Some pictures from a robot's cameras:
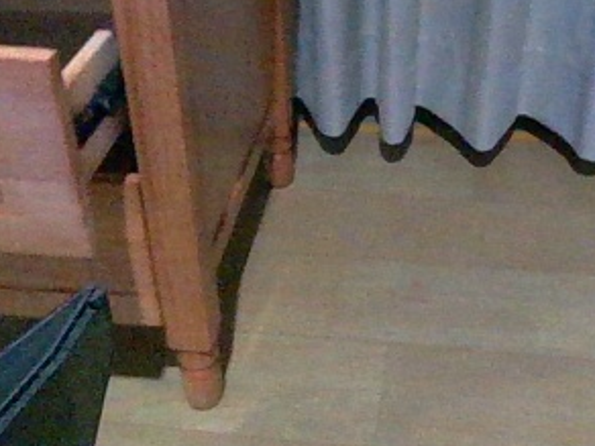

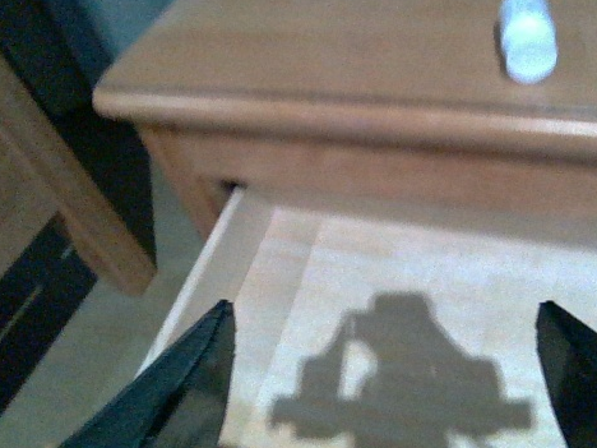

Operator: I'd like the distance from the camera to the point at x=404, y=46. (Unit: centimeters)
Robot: 32.9 centimetres
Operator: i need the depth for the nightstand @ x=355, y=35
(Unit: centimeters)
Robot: 35.1 centimetres
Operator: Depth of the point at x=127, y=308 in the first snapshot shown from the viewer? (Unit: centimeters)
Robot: 72.2 centimetres
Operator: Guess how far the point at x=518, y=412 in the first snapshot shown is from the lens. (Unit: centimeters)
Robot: 76.2 centimetres
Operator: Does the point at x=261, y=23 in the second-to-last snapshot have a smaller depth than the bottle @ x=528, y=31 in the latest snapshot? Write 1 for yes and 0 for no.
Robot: 0
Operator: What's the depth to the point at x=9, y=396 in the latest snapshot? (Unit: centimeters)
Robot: 82.4 centimetres
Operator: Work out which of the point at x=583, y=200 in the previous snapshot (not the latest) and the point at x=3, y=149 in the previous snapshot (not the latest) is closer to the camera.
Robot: the point at x=3, y=149 in the previous snapshot (not the latest)
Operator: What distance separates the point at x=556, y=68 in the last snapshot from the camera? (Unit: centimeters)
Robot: 28.4 centimetres
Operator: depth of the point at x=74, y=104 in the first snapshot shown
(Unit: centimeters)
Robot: 53.8 centimetres
